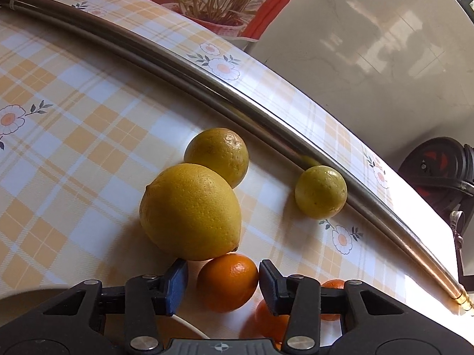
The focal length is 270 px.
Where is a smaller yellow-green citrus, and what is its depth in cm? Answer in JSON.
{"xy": [321, 191], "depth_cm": 21.1}
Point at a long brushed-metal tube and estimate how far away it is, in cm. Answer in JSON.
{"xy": [163, 64], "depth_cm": 21.5}
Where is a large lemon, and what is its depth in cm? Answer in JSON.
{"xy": [190, 210], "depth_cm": 13.6}
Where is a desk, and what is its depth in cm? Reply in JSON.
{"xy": [49, 161], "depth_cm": 15.8}
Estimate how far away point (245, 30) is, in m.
0.873
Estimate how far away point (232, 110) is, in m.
0.231
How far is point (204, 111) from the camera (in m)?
0.237
